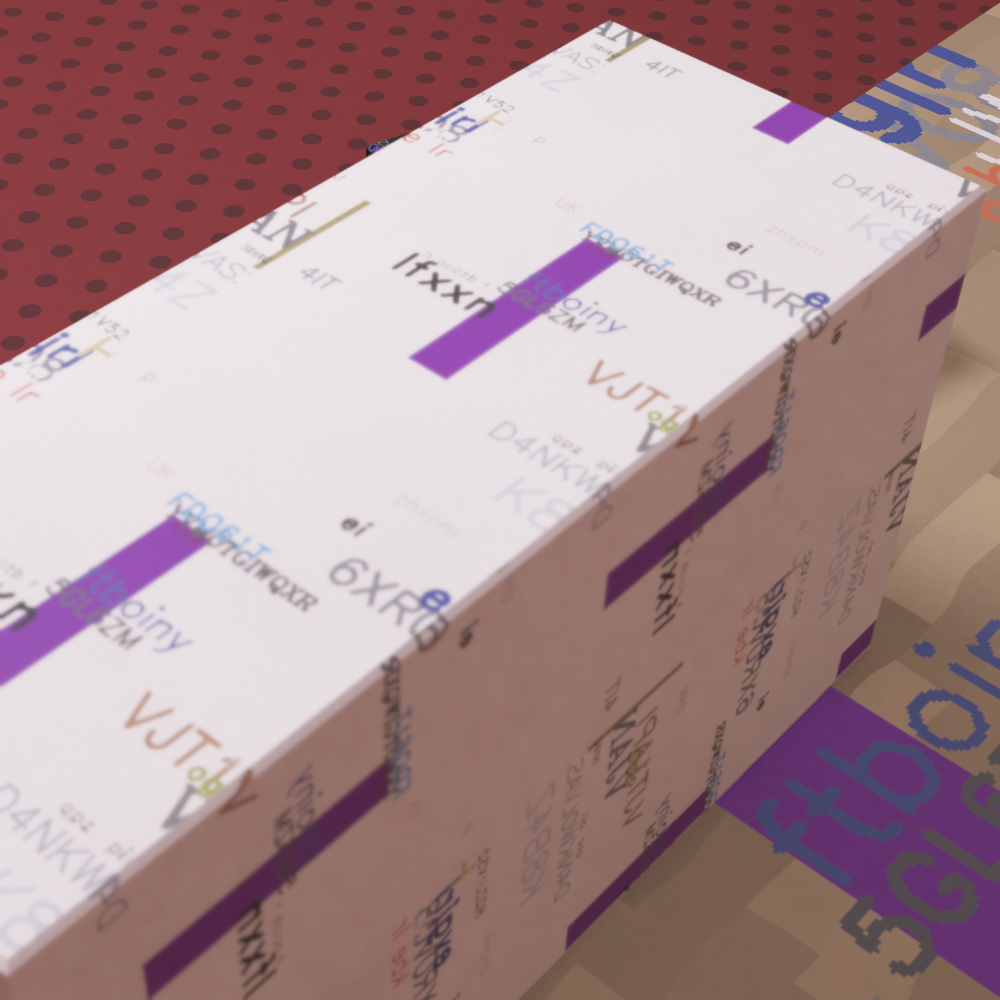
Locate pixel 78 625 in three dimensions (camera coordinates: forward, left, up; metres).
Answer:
(0.187, 0.042, -0.012)

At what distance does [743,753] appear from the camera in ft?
0.945

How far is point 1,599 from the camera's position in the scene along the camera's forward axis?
0.189 meters

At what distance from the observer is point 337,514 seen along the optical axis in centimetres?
20.0

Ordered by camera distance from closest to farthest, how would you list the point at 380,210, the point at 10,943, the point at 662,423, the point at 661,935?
the point at 10,943 → the point at 662,423 → the point at 380,210 → the point at 661,935

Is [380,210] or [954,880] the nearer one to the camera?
[380,210]

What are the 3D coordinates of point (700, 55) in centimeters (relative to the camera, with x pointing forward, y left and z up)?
(45.7, -4.9, 10.8)

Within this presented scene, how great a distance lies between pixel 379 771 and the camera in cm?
19.4

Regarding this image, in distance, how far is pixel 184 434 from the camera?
8.20 inches

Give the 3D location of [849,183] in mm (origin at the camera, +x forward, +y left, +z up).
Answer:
(251, -47, 42)

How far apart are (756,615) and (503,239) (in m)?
0.065

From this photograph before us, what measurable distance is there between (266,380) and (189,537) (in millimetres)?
27

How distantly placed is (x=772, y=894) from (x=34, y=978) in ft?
0.465

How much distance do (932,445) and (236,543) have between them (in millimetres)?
192

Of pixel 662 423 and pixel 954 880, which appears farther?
pixel 954 880

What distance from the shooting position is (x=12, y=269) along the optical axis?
383mm

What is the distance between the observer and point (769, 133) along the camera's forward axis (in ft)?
0.850

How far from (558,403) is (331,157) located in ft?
0.714

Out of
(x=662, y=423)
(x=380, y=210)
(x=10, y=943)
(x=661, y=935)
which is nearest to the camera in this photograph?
(x=10, y=943)

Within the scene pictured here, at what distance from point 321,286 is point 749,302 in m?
0.052

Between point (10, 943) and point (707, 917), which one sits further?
point (707, 917)

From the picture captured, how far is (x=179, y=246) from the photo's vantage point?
391 mm

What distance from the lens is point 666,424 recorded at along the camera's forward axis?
0.213 m
